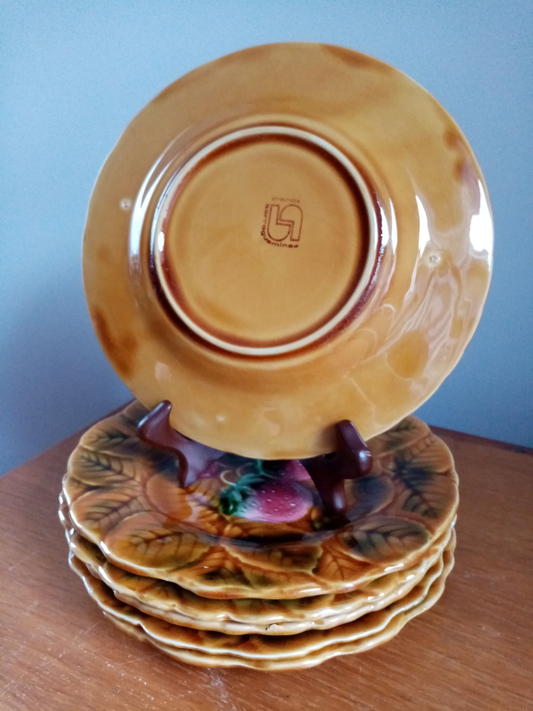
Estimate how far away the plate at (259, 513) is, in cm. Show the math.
Edges: (62, 493), (455, 516)
Real size ≈ 21.1 cm
Size in pixels = √((455 − 62)² + (516 − 493)²) = 394 px
Focal length ≈ 530 px
Distance from the camera = focal length × real size / size in pixels = 530 × 21.1 / 394 = 28.4 cm
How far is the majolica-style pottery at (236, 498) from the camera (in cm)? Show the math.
Edges: (61, 488), (458, 508)
Real size ≈ 21.3 cm
Size in pixels = √((458 − 61)² + (508 − 488)²) = 398 px
Distance from the camera = focal length × real size / size in pixels = 530 × 21.3 / 398 = 28.4 cm
